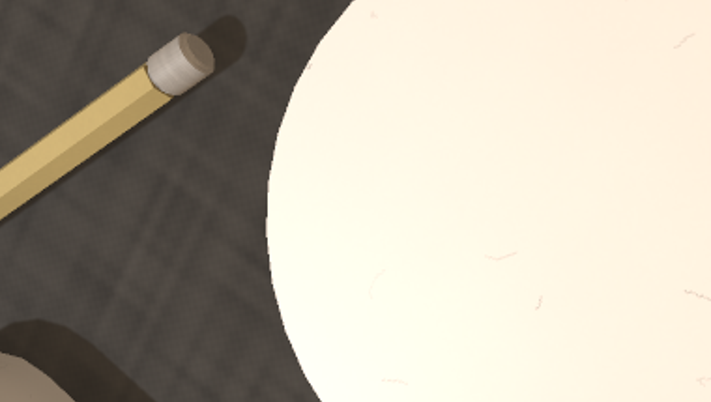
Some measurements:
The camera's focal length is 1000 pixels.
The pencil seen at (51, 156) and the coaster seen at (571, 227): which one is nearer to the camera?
coaster
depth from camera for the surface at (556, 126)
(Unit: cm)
14.7
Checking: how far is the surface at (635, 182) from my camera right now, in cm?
14.1
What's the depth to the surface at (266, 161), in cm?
17.5
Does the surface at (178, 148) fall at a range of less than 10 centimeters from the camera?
no
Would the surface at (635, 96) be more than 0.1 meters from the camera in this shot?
yes
